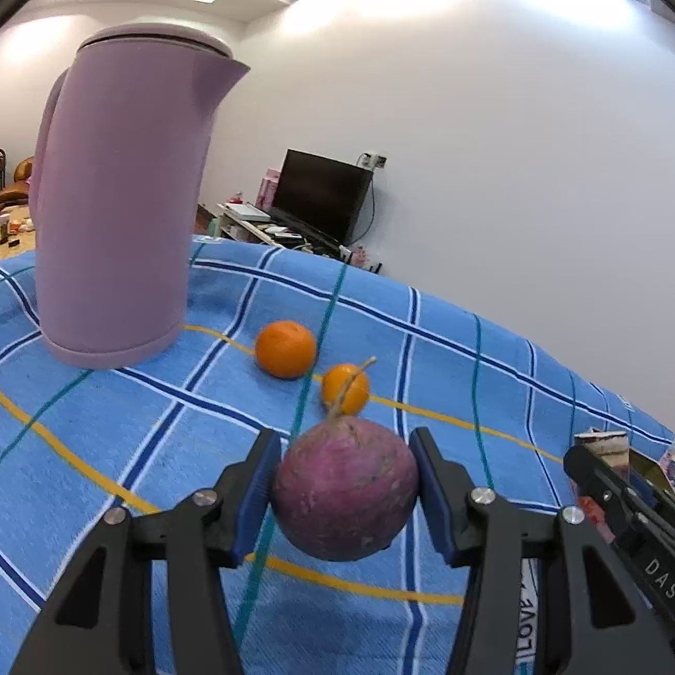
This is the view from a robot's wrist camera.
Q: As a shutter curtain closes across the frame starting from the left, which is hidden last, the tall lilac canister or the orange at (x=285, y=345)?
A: the orange
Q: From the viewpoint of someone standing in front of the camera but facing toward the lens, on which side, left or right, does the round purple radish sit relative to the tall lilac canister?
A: left
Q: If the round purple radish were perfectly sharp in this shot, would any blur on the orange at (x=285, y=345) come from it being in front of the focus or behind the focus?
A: behind the focus
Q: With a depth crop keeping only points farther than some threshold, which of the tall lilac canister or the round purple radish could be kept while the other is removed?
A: the tall lilac canister
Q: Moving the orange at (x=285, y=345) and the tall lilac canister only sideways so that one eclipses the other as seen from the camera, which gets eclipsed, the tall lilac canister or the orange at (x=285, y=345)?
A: the orange
